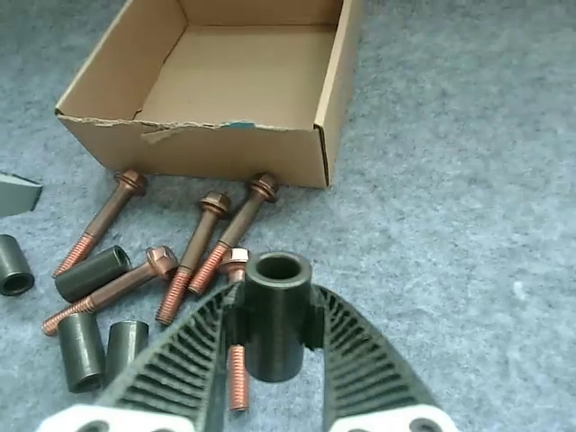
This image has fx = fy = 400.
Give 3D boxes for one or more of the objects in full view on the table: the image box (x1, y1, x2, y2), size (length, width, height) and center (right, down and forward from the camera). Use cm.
1. copper bolt: [42, 247, 177, 336]; [7.5, 1.5, 1.7]; [-9.1, 4.1, 21.2] cm
2. copper bolt: [156, 192, 230, 326]; [7.2, 1.4, 1.6]; [-5.0, 2.1, 21.6] cm
3. copper bolt: [188, 173, 278, 296]; [7.4, 1.5, 1.6]; [-2.9, 0.9, 21.9] cm

